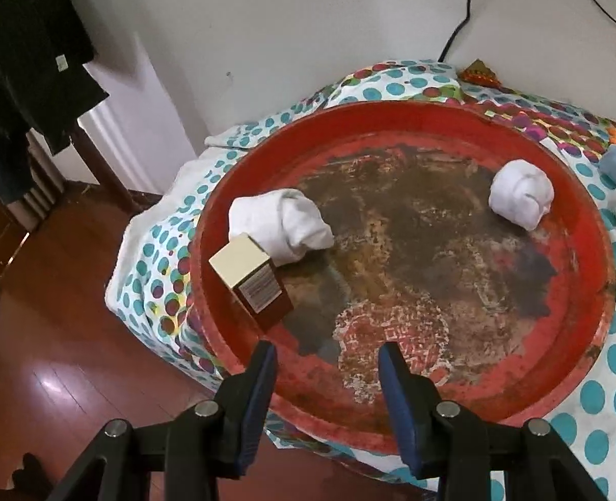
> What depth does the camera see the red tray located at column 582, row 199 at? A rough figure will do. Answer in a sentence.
The red tray located at column 582, row 199 is at a depth of 18 centimeters.
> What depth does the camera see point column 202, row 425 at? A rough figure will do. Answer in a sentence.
Point column 202, row 425 is at a depth of 7 centimeters.
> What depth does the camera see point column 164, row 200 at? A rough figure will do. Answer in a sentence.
Point column 164, row 200 is at a depth of 58 centimeters.
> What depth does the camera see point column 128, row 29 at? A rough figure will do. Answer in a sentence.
Point column 128, row 29 is at a depth of 57 centimeters.
